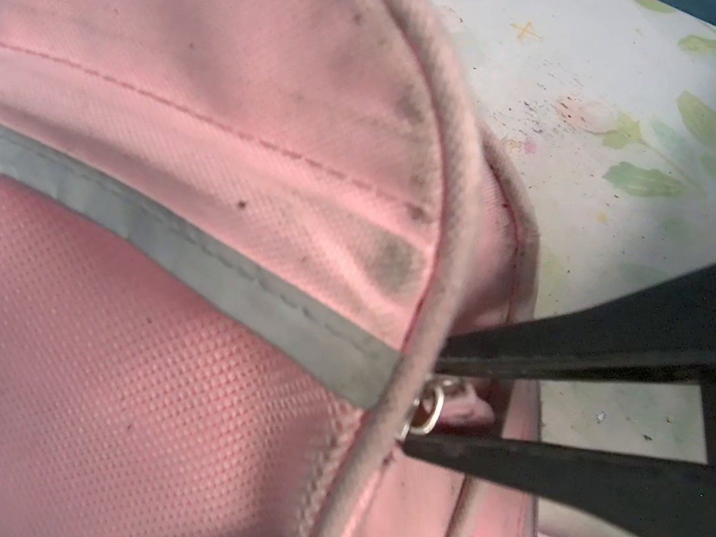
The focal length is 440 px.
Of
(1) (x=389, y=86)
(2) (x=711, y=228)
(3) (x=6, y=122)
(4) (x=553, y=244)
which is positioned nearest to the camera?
(1) (x=389, y=86)

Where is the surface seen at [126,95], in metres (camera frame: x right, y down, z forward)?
(-0.051, -0.035, 0.093)

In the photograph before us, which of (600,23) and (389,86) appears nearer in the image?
(389,86)

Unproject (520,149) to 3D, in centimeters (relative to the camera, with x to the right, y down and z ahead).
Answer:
(10.8, -7.3, 32.5)

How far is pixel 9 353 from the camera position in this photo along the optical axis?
109 mm

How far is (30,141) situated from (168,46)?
0.136 ft

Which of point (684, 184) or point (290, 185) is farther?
point (684, 184)

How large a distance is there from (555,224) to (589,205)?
30 mm

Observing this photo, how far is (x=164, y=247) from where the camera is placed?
83mm

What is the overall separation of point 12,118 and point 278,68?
0.235 ft

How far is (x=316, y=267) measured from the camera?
3.12 inches

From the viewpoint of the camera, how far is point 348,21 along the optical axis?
7.7 cm

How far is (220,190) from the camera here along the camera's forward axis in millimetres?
81

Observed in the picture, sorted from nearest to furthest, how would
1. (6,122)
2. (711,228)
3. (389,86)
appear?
(389,86) → (6,122) → (711,228)

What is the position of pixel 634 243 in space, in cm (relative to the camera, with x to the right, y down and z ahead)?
(16.8, -1.2, 29.9)

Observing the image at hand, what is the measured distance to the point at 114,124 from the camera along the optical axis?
90 mm

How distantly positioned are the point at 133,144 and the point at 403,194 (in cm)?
5.6

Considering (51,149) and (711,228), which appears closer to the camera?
(51,149)

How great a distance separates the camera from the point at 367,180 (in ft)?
0.268

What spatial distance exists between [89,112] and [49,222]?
0.029 meters

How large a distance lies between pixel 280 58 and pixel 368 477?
75 millimetres

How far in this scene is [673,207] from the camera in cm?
32.0

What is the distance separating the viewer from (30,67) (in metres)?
0.103
